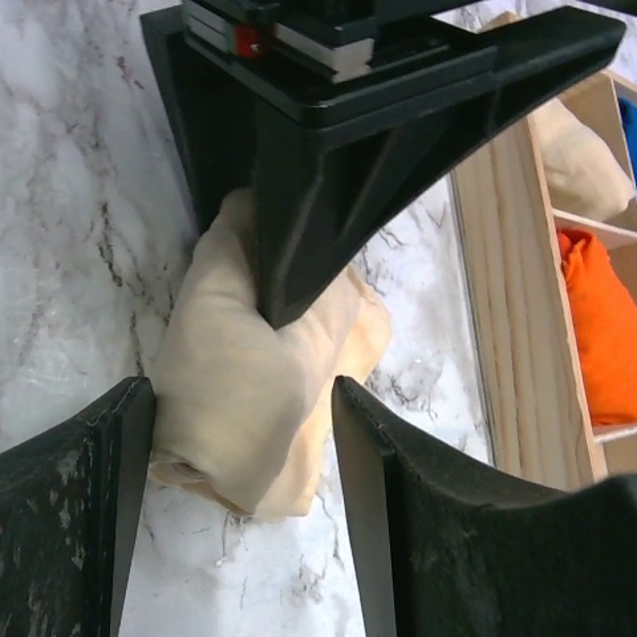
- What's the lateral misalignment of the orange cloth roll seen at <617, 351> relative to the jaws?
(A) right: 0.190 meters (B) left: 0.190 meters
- A
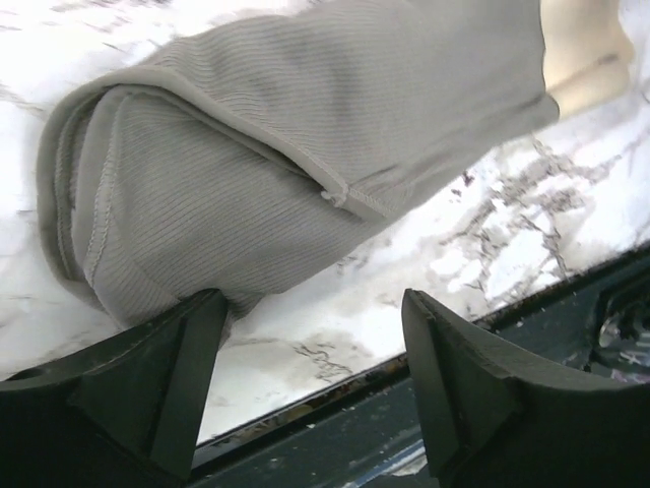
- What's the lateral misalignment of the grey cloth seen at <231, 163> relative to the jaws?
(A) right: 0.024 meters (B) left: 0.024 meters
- B
